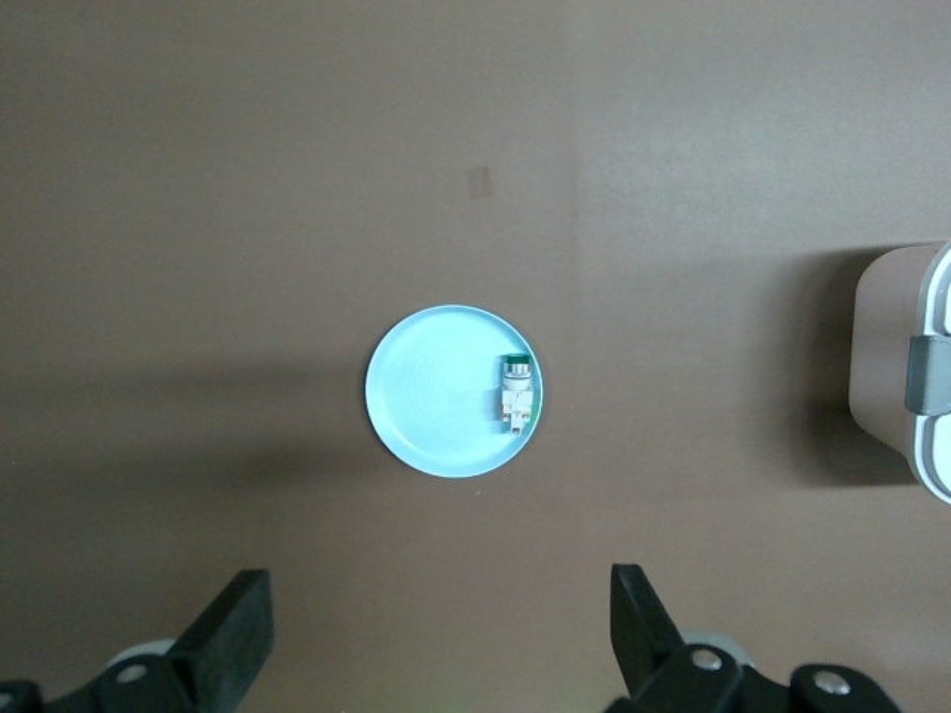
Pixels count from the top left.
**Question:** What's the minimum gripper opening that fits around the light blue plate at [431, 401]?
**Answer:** The light blue plate at [431, 401]: about 7.4 inches.

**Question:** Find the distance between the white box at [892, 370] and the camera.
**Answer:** It's roughly 20.1 inches from the lens.

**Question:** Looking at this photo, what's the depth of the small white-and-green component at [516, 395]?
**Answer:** Close to 23.0 inches.

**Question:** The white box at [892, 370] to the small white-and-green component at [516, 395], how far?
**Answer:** It comes to 13.4 inches.

